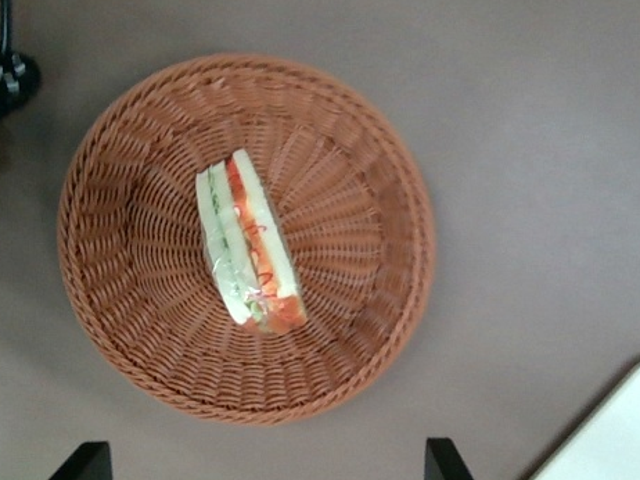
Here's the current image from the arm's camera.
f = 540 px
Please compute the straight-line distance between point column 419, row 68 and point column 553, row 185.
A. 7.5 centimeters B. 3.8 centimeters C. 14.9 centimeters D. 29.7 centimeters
C
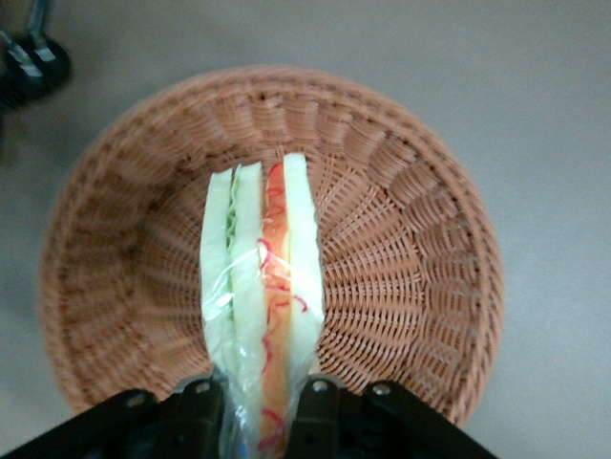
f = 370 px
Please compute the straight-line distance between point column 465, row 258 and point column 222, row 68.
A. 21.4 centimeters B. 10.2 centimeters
A
